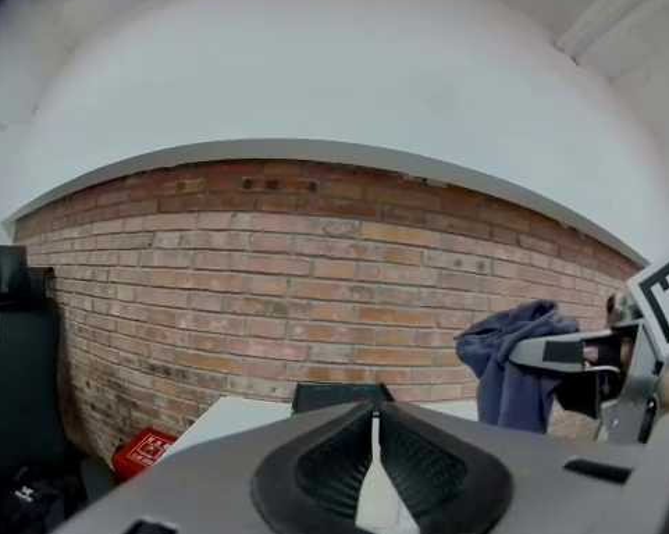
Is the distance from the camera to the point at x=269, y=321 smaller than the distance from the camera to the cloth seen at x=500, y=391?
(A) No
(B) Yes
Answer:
A
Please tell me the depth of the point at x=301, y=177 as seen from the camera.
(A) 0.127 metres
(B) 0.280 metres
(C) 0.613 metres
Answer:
C
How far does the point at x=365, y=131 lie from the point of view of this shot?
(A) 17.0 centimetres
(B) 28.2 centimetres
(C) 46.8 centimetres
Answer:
C
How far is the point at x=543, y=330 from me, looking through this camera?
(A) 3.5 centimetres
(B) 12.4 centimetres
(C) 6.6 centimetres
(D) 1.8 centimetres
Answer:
B
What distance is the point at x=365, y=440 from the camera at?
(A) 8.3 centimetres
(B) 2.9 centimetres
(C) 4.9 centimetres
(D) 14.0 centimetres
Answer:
A
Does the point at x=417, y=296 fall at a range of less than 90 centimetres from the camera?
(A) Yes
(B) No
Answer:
A
